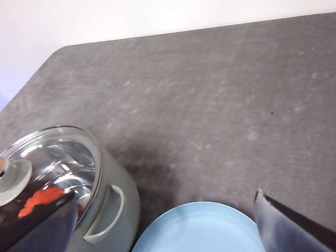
> Does the plate near <205, 246> lie on the left-hand or right-hand side of the gripper?
Right
> Find the distance between the plate near <205, 246> and the camera.
39.4 centimetres
> vertical gripper-frame offset to the plate near <205, 246>?
Down by 20.2 centimetres
